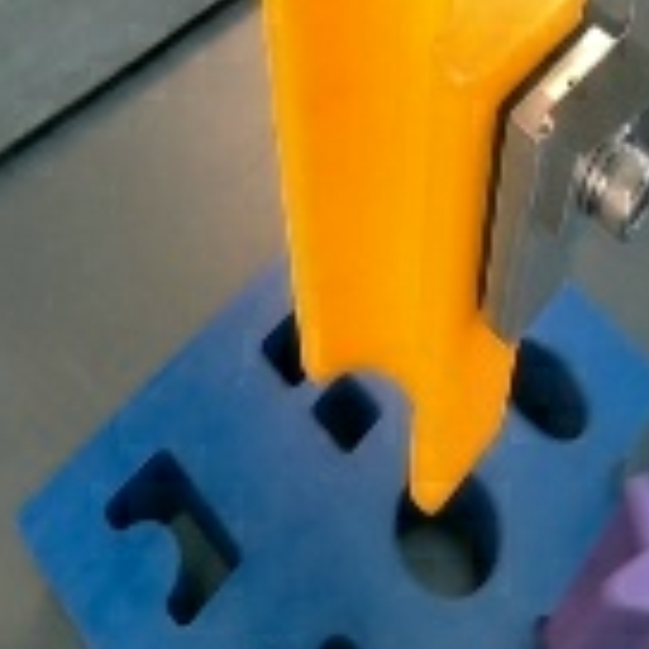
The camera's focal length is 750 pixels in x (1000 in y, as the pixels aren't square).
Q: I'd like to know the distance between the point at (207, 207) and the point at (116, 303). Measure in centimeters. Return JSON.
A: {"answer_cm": 6.5}
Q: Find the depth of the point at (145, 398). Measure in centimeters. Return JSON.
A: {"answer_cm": 31.7}
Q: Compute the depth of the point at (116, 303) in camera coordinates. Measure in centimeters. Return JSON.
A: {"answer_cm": 39.7}
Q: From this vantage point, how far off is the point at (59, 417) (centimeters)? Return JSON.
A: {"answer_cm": 37.0}
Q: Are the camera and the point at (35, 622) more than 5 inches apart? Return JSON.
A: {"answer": true}
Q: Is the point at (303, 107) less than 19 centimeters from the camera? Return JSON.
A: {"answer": true}
